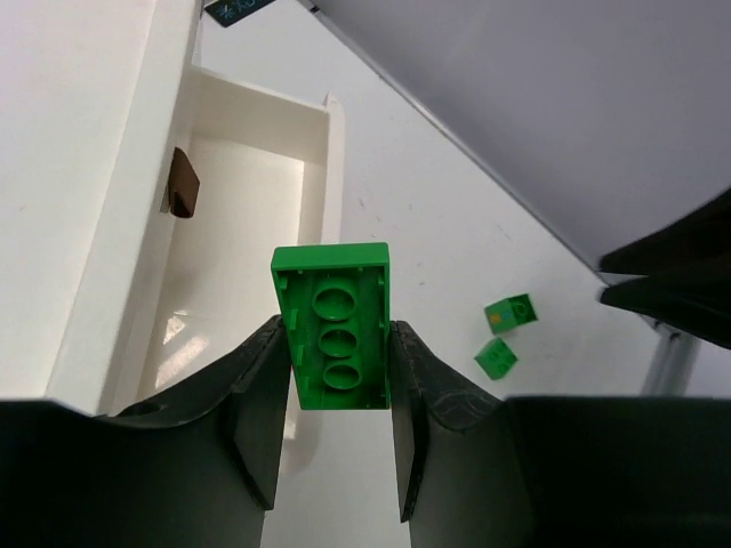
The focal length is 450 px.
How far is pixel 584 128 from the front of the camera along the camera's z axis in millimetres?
518

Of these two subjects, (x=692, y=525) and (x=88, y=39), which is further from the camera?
(x=88, y=39)

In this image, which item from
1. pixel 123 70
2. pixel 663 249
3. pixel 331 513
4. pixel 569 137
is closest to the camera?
pixel 123 70

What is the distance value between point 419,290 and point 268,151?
0.696ft

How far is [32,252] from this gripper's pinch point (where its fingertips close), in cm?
10.7

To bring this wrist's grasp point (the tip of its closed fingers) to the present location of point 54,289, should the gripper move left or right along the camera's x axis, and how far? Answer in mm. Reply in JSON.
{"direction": "left", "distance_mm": 95}

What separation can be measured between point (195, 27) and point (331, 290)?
0.495 ft

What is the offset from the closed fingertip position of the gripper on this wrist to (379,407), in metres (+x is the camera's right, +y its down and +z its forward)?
(0.013, 0.027, 0.004)

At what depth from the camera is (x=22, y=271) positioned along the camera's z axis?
14.7cm

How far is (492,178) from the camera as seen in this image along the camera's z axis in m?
0.575

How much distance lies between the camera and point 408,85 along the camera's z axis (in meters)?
0.596

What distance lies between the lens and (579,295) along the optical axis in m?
0.556

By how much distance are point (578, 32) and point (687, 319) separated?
1.111ft

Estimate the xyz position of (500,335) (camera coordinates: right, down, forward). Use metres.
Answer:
(0.159, 0.063, 0.496)

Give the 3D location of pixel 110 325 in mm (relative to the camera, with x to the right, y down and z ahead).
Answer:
(-81, 16, 146)

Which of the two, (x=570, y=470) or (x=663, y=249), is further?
(x=663, y=249)

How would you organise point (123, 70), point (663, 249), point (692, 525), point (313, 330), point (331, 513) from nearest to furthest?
point (692, 525)
point (313, 330)
point (123, 70)
point (663, 249)
point (331, 513)

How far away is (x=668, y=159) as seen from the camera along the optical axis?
19.22 inches

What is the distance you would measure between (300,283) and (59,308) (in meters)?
0.083

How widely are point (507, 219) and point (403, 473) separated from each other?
50.3cm

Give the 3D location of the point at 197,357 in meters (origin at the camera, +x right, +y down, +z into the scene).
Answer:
(-0.109, 0.054, 0.305)

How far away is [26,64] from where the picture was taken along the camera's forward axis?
0.170m

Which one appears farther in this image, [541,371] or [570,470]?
[541,371]

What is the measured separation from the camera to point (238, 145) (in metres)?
0.368

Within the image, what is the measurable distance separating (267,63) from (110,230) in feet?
1.389

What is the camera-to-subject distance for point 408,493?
90mm

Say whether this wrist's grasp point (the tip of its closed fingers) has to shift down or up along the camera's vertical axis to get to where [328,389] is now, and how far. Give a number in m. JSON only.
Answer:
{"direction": "down", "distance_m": 0.021}
